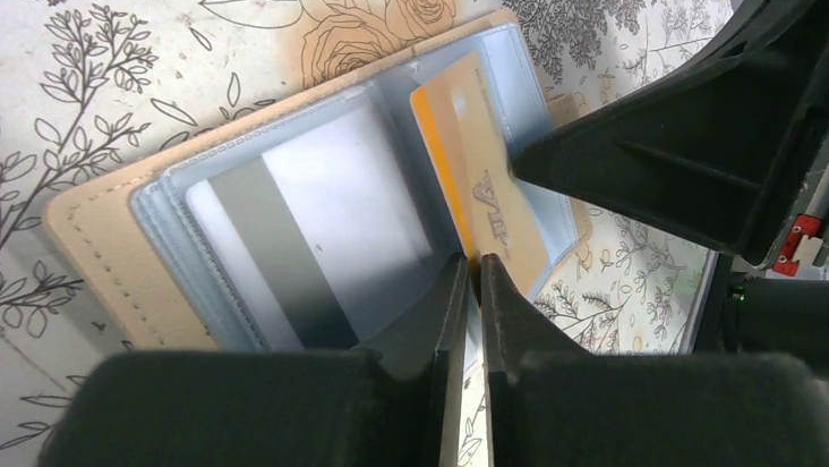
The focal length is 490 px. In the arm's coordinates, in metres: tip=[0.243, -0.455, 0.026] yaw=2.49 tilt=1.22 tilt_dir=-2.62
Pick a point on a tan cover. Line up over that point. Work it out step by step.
Tan cover: pixel (96, 252)
Going straight down, the gripper lands at: (439, 262)
Error right in the image ≈ -0.092 m
Error up in the image ≈ -0.002 m
Image right, in the arm's axes = (cos(yaw), sin(yaw)) = (cos(2.49), sin(2.49)) = (-0.795, 0.606)
Image up, in the arm's axes = (-sin(yaw), cos(yaw)) = (-0.606, -0.795)
Move = error right * image right + error up * image up = -0.092 * (-0.795, 0.606) + (-0.002) * (-0.606, -0.795) = (0.074, -0.054) m
New position = tip + move = (0.243, -0.455) + (0.074, -0.054) = (0.317, -0.509) m
Length of the move = sqrt(0.074^2 + (-0.054)^2) = 0.092 m
Lined up before the move (within 0.02 m)? 0.092 >= 0.02, so no
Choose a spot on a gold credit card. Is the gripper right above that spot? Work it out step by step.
Gold credit card: pixel (489, 189)
Going straight down, the gripper lands at: (439, 262)
Error right in the image ≈ 0.010 m
Error up in the image ≈ 0.024 m
Image right, in the arm's axes = (cos(yaw), sin(yaw)) = (cos(2.49), sin(2.49)) = (-0.795, 0.606)
Image up, in the arm's axes = (-sin(yaw), cos(yaw)) = (-0.606, -0.795)
Move = error right * image right + error up * image up = 0.010 * (-0.795, 0.606) + 0.024 * (-0.606, -0.795) = (-0.022, -0.013) m
New position = tip + move = (0.243, -0.455) + (-0.022, -0.013) = (0.221, -0.468) m
Length of the move = sqrt((-0.022)^2 + (-0.013)^2) = 0.026 m
Lined up (within 0.02 m)? 0.026 >= 0.02, so no
